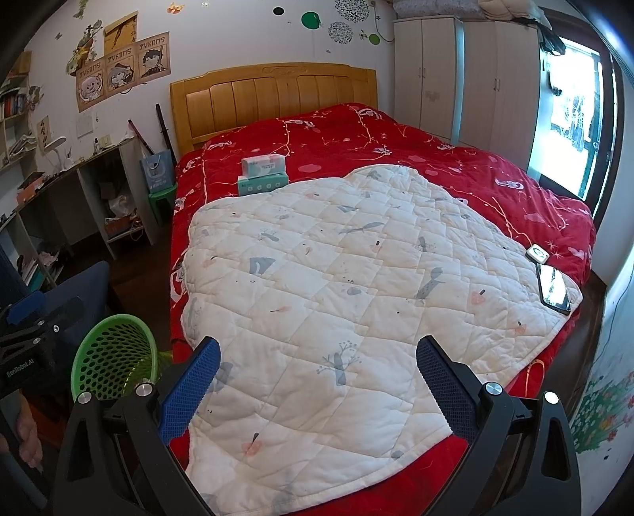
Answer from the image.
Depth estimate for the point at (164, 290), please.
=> Roughly 1.129 metres.
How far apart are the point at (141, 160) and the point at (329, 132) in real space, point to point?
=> Roughly 1.380 metres.
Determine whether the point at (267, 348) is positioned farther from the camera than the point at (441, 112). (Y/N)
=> N.
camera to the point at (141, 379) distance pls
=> Roughly 0.514 metres.
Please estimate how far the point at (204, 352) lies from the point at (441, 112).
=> Roughly 2.349 metres.
